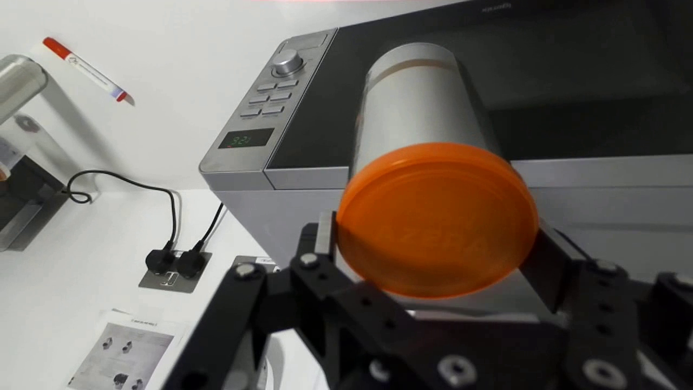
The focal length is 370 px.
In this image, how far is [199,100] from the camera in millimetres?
644

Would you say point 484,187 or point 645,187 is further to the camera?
point 645,187

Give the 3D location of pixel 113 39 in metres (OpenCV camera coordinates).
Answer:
(-0.360, -0.245, 0.588)

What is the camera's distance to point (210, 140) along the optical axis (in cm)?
72.3

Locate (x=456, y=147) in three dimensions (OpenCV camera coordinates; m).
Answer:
(0.041, -0.017, 0.133)

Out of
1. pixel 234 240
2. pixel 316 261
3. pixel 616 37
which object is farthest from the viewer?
pixel 234 240

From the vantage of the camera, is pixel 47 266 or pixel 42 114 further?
pixel 47 266

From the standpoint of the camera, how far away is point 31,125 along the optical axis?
2.834 ft

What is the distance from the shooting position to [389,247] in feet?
0.503

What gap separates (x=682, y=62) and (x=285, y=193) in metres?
0.301

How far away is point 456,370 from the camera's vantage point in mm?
72

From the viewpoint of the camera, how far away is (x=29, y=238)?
3.364ft

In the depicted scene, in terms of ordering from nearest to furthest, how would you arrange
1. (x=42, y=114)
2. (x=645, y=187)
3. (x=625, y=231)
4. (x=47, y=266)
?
1. (x=645, y=187)
2. (x=625, y=231)
3. (x=42, y=114)
4. (x=47, y=266)

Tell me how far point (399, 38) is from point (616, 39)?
18.9 cm

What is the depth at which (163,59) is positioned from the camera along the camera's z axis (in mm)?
592

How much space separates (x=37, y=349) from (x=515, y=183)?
3.177 ft

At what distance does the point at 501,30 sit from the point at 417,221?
10.90 inches

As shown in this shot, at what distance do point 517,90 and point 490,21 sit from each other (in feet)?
0.372

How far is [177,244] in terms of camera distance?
2.617 feet

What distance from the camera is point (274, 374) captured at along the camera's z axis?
21.33 inches

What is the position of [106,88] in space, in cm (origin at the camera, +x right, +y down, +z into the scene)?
(-42.0, -19.1, 66.6)

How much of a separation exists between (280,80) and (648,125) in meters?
0.325

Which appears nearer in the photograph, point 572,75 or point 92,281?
point 572,75
